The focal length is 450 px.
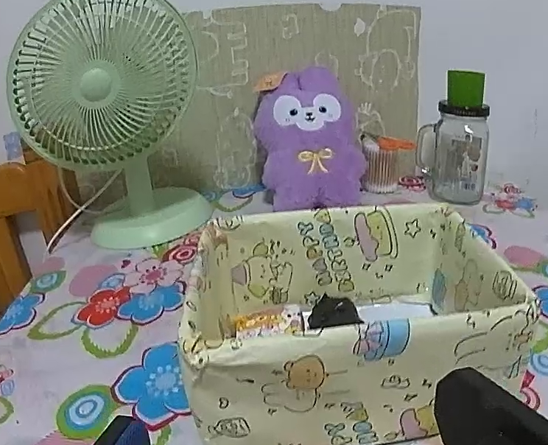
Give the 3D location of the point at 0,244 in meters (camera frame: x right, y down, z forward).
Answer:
(-0.491, 0.021, 0.704)

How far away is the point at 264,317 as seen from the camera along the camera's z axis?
0.34 meters

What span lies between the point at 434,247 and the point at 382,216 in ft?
0.17

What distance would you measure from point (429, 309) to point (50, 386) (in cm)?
33.1

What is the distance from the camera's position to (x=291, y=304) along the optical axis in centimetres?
36.8

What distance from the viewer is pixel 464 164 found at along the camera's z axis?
580 millimetres

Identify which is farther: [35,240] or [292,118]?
[35,240]

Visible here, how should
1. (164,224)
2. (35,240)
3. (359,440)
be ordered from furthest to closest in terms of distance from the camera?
(35,240) → (164,224) → (359,440)

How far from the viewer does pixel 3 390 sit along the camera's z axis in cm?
32.1

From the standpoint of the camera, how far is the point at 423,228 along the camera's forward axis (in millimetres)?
351

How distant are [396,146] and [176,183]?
349 millimetres

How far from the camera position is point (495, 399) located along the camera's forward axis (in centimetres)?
7.2

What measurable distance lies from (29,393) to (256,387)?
23.2 cm

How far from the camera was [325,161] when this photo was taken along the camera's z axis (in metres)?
0.58

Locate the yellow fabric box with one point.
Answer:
(331,365)

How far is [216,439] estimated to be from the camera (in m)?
0.24

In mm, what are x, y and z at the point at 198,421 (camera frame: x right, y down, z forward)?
(-44, 108, 232)

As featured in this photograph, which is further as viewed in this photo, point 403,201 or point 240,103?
point 240,103
